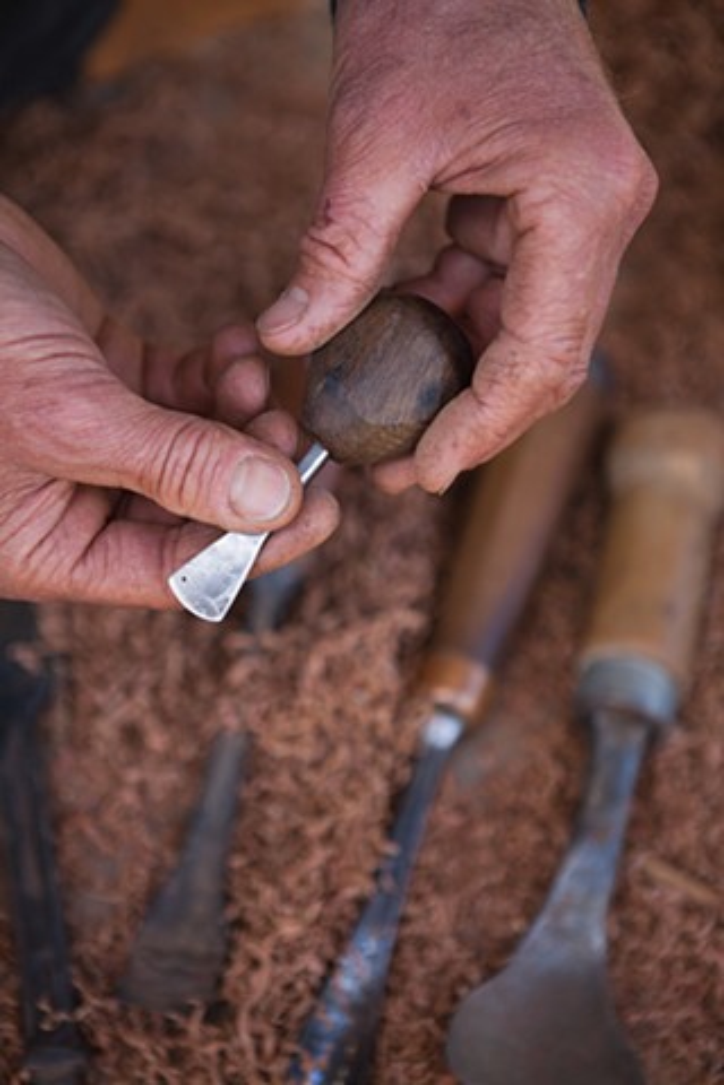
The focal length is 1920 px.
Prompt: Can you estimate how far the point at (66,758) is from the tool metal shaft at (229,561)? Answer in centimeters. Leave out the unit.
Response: 12.7

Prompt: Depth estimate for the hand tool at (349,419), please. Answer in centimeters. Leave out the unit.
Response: 51.5

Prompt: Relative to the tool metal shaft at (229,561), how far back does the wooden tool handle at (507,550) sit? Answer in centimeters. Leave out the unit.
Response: 12.1

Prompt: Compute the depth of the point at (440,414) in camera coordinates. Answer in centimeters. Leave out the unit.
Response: 52.2

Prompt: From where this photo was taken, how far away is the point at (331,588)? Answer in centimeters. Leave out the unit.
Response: 64.6

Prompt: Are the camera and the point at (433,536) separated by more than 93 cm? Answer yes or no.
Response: No.

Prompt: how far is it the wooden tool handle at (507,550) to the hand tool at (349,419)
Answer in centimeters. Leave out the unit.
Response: 14.1

